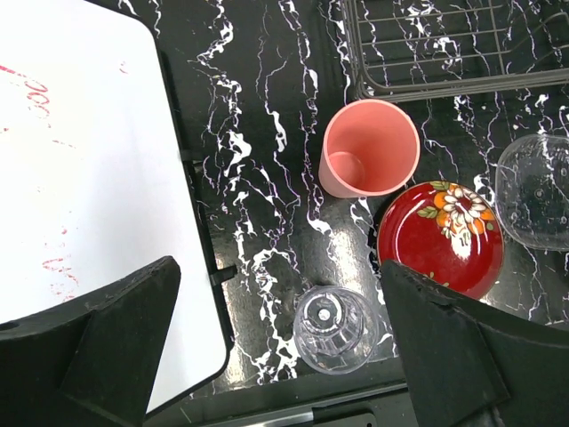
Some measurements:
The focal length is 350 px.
Would moving the gripper right in the camera's view bring it closer to the pink cup?
1. yes 2. no
1
Suppose a toy car drives from the dish rack at pixel [420, 49] straight to the photo's left side. Does it have to cross the middle of the photo?
1. no 2. yes
2
